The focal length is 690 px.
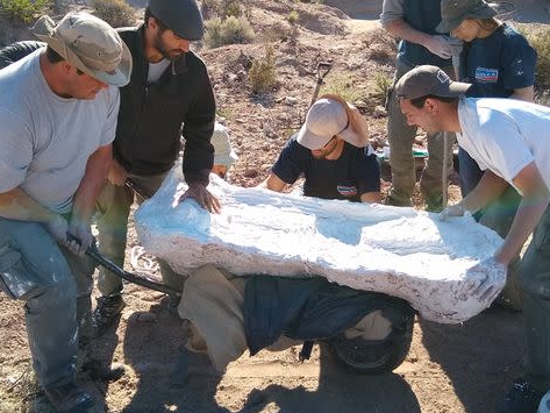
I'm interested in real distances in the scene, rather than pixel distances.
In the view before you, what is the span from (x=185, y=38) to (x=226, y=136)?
4.60 feet

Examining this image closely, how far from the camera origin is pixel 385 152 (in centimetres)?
602

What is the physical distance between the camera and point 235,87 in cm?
820

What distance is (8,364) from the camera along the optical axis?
12.0 ft

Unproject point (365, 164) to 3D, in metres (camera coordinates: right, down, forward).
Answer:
(0.52, -0.24, 3.95)

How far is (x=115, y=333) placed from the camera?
3.89 m

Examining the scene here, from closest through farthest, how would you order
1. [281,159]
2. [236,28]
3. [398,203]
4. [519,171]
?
1. [519,171]
2. [281,159]
3. [398,203]
4. [236,28]

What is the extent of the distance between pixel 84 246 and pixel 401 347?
1512 millimetres

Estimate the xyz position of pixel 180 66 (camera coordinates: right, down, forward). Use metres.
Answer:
(-0.46, -0.67, 3.30)

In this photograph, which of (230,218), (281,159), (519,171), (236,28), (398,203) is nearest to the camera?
(519,171)

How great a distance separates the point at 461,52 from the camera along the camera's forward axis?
3880 millimetres

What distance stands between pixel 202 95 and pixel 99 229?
0.98m

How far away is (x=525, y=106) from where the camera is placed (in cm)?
293

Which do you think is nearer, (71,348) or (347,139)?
(71,348)

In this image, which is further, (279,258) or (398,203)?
(398,203)

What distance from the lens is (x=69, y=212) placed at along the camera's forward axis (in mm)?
3180

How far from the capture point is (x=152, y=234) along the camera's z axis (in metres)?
3.11

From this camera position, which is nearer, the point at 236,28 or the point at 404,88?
the point at 404,88

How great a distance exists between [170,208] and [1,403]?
1205mm

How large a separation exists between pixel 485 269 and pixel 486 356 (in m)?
1.02

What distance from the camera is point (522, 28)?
12.0m

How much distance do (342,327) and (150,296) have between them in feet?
5.16

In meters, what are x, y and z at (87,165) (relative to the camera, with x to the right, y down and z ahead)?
(-0.86, -0.19, 3.18)
